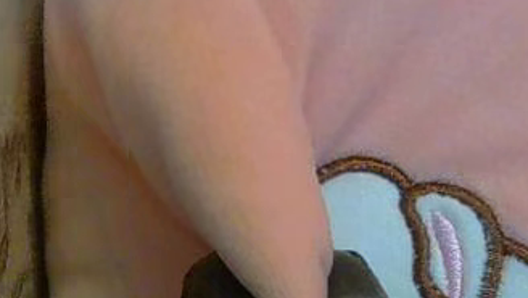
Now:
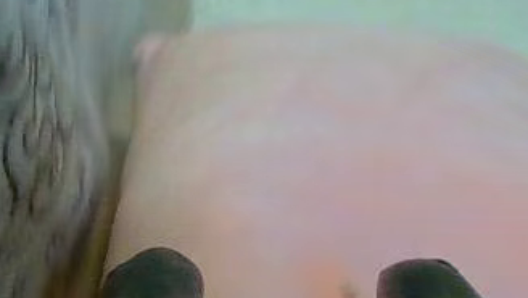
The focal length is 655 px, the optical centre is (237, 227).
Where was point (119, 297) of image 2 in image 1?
on the gripper
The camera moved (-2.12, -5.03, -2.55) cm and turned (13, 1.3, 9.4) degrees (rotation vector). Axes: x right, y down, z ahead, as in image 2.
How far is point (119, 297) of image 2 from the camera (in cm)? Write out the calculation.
Same point in image 1: it moves with the camera, so can't triangulate
Depth by eye ≈ 9.2 cm
